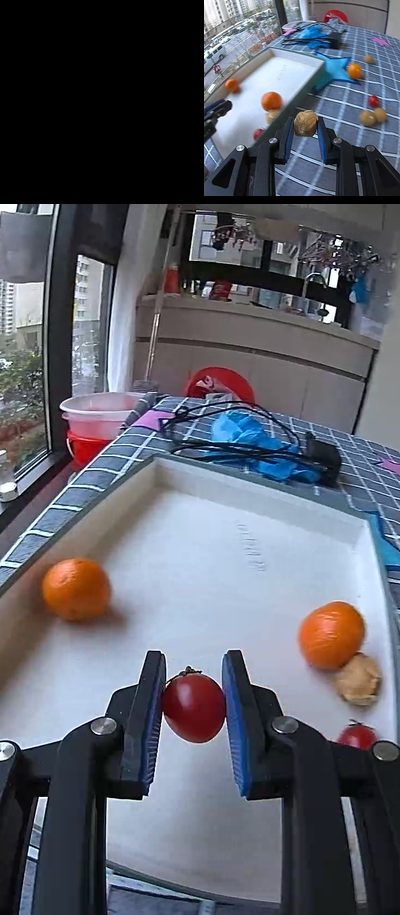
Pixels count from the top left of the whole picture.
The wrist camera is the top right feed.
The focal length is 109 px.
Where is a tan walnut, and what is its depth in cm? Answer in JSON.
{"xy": [305, 125], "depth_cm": 10.7}
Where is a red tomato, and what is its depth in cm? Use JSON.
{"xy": [373, 101], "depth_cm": 17.4}
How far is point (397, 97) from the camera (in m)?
0.182
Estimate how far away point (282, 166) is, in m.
0.135
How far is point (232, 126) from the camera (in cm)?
18.4
